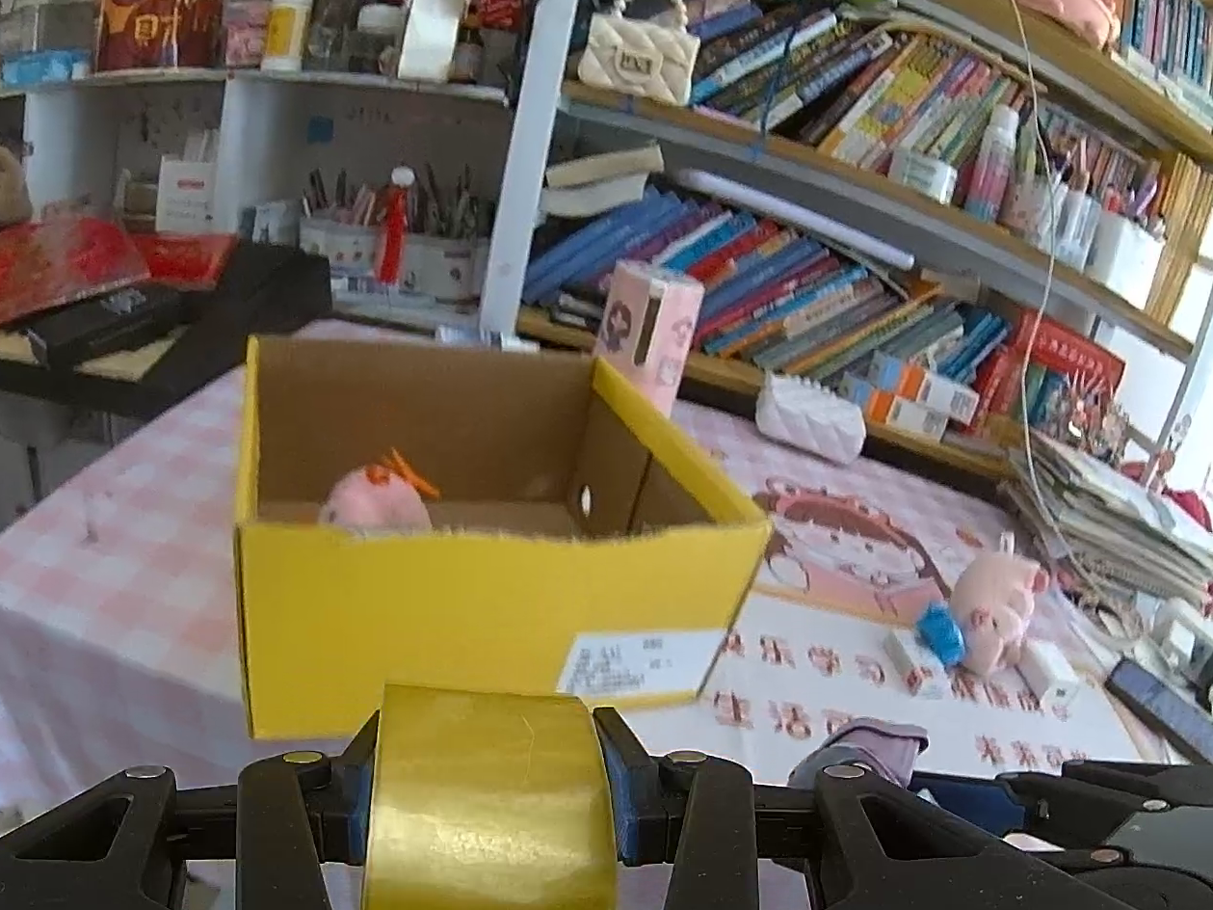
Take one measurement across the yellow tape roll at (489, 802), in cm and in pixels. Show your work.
Real size ≈ 3.4 cm
Opposite edges: (370, 801), (612, 817)
Apparent size = √((612 - 370)² + (817 - 801)²) = 243 px
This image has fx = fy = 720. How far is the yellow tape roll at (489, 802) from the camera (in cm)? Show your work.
Depth = focal length · real size / apparent size = 720 · 3.4 / 243 = 10.1 cm
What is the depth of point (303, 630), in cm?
27.3
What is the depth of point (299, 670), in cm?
28.6
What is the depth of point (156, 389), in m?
0.58
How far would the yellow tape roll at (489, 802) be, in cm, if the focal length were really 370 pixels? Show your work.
Depth = focal length · real size / apparent size = 370 · 3.4 / 243 = 5.2 cm
